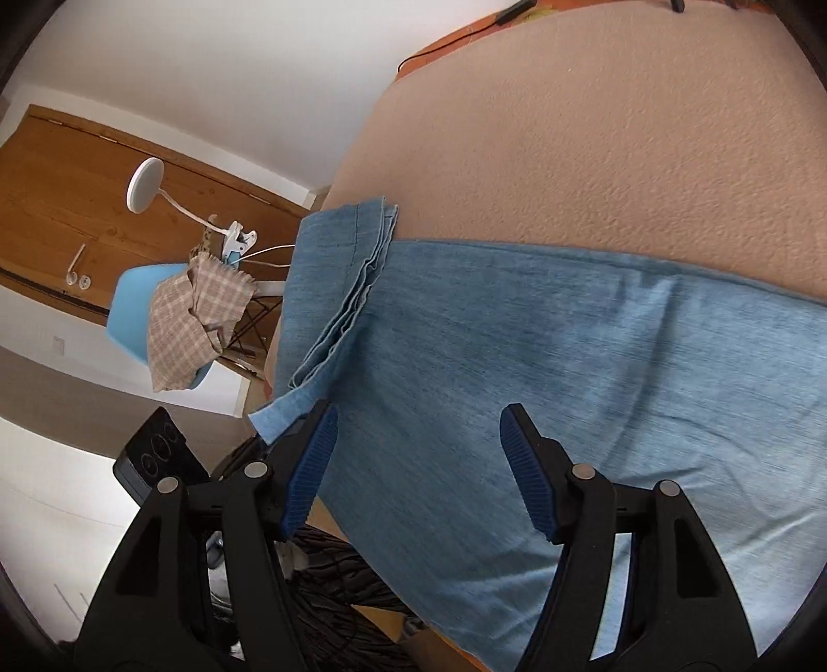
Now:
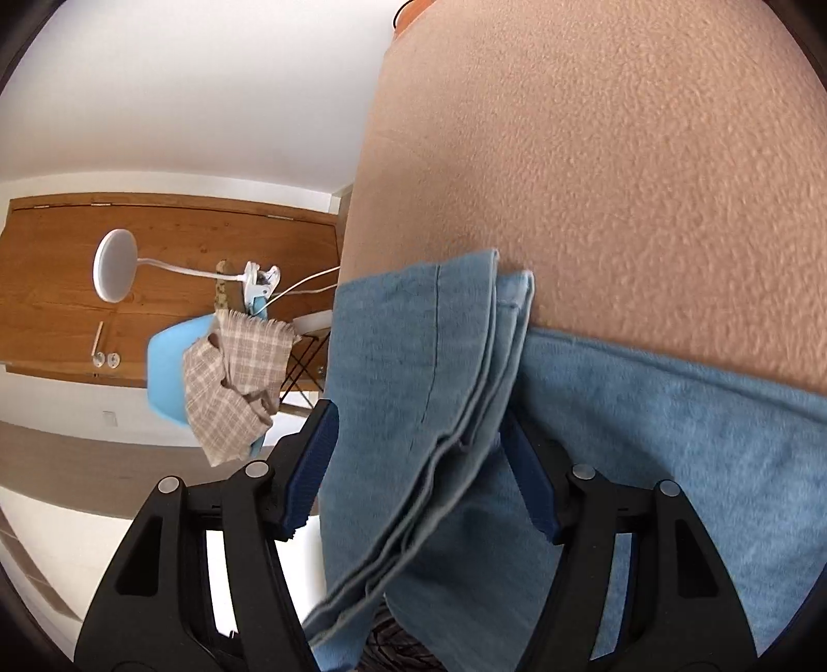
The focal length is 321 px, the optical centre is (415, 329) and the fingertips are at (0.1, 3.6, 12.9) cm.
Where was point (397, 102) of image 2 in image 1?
[377, 136]
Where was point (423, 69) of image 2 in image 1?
[405, 113]
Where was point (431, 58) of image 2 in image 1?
[413, 106]
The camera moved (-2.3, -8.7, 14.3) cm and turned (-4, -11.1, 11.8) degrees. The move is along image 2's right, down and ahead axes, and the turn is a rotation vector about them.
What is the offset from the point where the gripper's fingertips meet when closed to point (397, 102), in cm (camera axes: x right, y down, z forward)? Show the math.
In image 1: (377, 136)
Lens distortion: too large to triangulate
Depth by eye ≈ 21.3 cm
Right of the camera ≈ -1.5 cm
Down from the camera ≈ -18.5 cm
From the fingertips = (right, down, depth) - fingertips = (-1.5, -18.5, 21.3) - (0.1, 3.6, 12.9) = (-1.6, -22.1, 8.4) cm
If I closed now, would that point be between the fingertips? no
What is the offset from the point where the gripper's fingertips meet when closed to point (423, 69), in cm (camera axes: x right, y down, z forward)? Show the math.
In image 1: (405, 113)
Lens distortion: too large to triangulate
Depth by eye ≈ 18.0 cm
Right of the camera ≈ 0.5 cm
Down from the camera ≈ -19.4 cm
From the fingertips = (right, down, depth) - fingertips = (0.5, -19.4, 18.0) - (0.1, 3.6, 12.9) = (0.4, -23.0, 5.1) cm
If I closed now, would that point be between the fingertips? no
